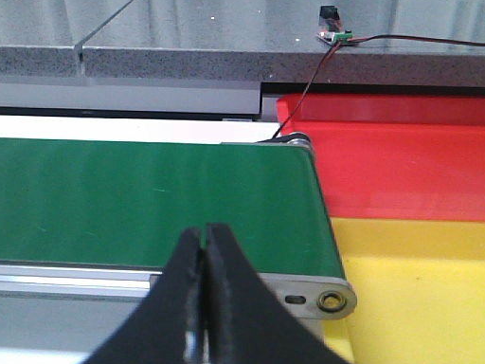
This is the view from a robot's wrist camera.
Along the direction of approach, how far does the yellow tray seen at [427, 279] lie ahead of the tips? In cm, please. The forward offset of the yellow tray seen at [427, 279] from the gripper's fingertips along the gripper's pointing direction is 19.3cm.
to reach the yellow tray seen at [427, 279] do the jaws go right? Yes
